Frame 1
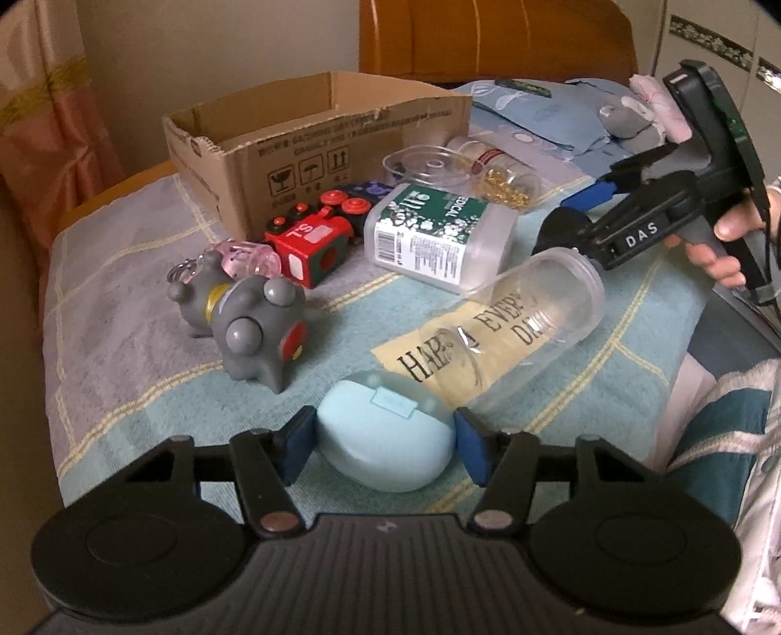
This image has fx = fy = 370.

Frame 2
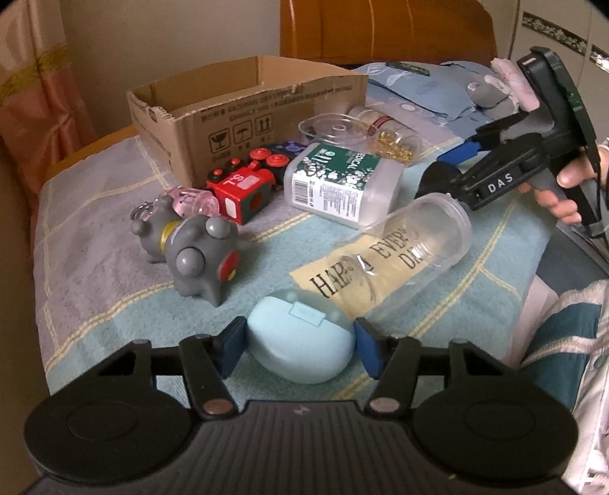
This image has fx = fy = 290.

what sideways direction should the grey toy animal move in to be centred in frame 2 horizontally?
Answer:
Right
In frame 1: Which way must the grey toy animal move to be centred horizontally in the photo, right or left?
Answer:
Right
